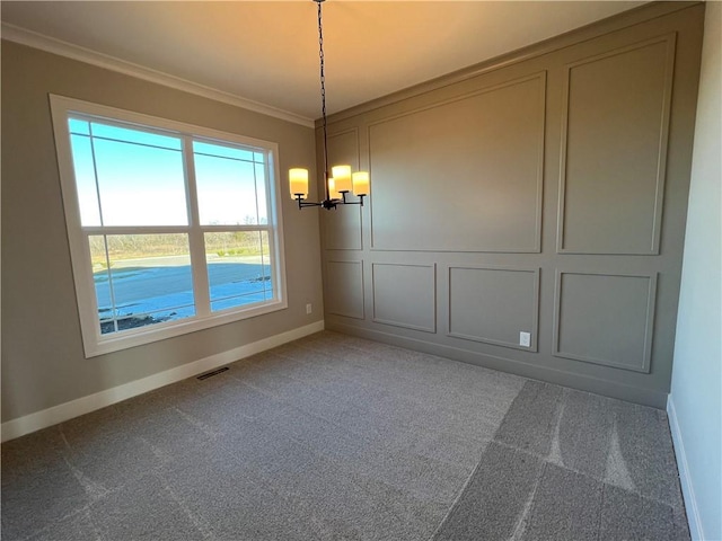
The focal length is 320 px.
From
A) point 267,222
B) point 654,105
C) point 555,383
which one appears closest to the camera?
point 654,105

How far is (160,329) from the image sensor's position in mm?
2881

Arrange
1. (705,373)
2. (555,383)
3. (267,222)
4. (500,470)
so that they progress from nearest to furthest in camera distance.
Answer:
(705,373)
(500,470)
(555,383)
(267,222)

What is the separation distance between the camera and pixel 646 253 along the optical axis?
2211mm

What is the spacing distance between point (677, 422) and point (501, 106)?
101 inches

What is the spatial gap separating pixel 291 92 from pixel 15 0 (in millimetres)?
1902

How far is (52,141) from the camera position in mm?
2262

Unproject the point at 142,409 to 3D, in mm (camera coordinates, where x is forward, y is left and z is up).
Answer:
(2510, 1723, -1100)

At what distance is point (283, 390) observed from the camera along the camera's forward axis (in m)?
2.76

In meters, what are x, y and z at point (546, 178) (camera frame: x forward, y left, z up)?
(2.56, -1.49, 0.74)

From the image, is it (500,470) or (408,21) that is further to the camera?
(408,21)

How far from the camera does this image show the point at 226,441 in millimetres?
2109

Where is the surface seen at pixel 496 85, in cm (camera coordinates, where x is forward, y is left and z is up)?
(272, -116, 159)

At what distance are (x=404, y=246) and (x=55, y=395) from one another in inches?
126

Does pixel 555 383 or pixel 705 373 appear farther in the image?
pixel 555 383

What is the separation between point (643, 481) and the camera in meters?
1.66

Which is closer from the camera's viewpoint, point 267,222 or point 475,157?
point 475,157

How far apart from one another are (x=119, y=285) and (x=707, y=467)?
374 cm

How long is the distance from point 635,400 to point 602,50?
2551mm

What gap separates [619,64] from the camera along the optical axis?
2.21 metres

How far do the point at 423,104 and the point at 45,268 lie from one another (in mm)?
3430

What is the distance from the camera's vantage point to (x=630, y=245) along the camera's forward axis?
2.27 m

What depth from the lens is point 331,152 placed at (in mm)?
3998
